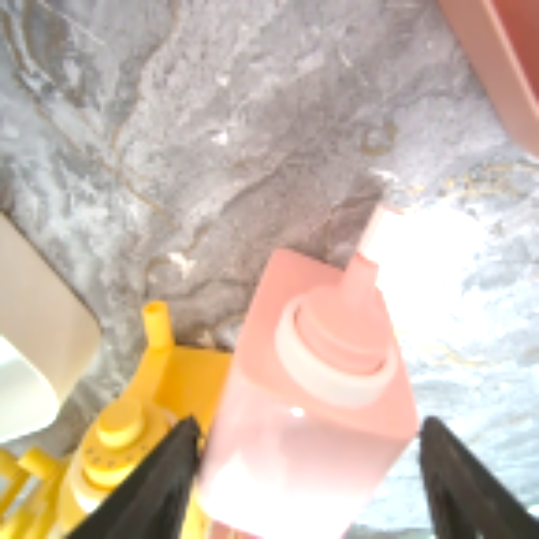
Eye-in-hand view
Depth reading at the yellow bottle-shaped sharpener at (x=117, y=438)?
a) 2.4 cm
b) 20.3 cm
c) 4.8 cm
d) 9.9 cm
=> d)
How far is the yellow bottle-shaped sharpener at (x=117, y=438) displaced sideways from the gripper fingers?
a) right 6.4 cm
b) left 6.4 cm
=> b)
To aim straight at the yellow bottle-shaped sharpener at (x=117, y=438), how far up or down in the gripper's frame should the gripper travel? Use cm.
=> down 0.4 cm
